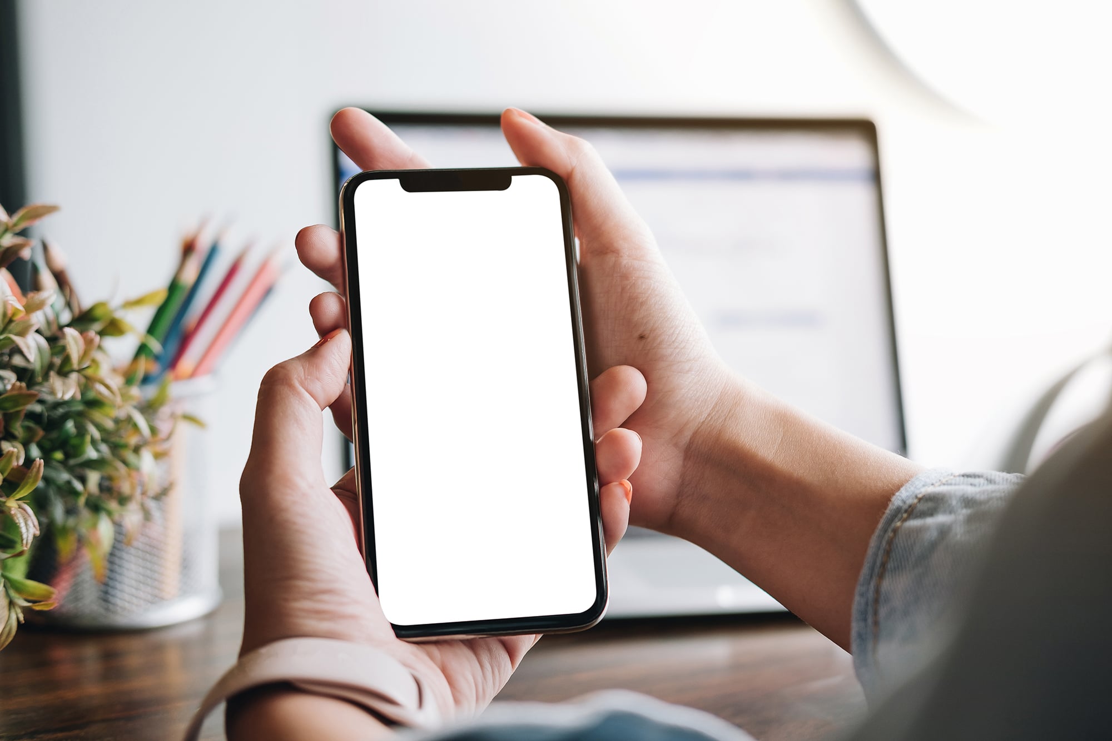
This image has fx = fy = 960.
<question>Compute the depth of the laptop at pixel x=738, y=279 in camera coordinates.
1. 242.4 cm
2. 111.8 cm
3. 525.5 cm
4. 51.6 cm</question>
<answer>4</answer>
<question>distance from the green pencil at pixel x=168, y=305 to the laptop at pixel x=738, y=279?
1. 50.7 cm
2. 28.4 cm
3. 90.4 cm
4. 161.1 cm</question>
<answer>2</answer>
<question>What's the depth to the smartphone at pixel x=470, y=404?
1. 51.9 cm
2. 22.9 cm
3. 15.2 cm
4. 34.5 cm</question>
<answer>4</answer>
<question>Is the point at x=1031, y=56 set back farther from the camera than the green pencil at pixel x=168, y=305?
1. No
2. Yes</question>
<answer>2</answer>
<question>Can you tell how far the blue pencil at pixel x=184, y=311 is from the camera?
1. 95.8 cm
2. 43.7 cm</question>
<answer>2</answer>
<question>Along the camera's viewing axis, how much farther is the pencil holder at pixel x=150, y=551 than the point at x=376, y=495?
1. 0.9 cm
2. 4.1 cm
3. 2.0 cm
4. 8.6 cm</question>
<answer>4</answer>
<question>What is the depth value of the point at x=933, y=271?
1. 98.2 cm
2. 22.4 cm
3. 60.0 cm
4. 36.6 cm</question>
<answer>3</answer>
